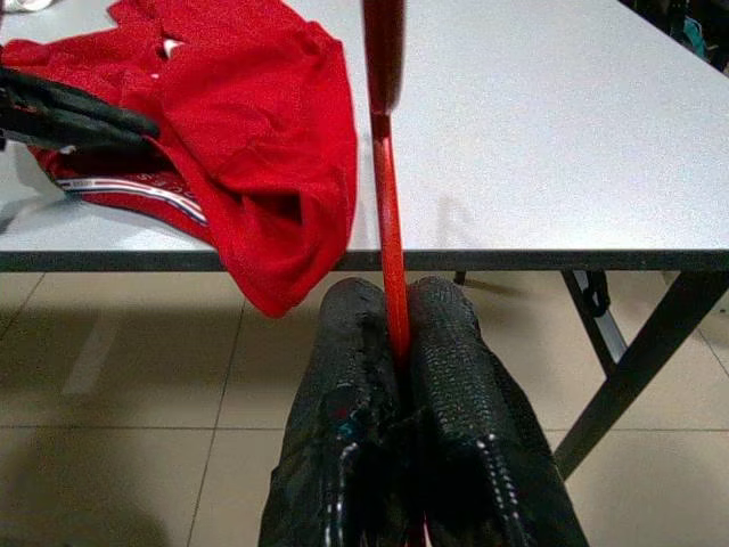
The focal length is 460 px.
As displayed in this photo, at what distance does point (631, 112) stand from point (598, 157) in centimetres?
8.3

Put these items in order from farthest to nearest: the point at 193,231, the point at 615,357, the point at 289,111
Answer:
1. the point at 615,357
2. the point at 289,111
3. the point at 193,231

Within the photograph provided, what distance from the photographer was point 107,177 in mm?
275

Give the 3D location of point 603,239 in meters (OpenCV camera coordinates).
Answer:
(0.134, -0.017, 0.258)

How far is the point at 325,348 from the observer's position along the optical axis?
0.070 m

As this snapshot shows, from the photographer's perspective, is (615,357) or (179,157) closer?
(179,157)

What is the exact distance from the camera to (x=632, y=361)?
0.436 metres

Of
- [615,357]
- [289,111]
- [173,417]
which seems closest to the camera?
[289,111]

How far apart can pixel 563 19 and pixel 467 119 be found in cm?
27.3

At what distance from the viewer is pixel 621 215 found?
27.3cm

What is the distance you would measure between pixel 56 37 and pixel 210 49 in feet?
0.737

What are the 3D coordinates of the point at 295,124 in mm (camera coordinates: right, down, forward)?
(-45, -94, 298)

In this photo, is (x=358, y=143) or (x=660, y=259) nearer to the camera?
(x=660, y=259)

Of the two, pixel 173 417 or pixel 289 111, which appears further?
pixel 173 417

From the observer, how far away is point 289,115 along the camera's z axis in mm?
309

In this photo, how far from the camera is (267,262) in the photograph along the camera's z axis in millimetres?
227

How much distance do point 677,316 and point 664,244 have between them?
15.6 centimetres

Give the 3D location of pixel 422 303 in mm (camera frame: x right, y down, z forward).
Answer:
(10, 6, 79)

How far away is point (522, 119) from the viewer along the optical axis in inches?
13.81

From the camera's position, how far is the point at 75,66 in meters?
0.381

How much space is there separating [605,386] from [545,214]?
0.297m

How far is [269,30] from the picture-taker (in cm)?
37.9

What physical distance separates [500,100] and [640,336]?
24.9cm
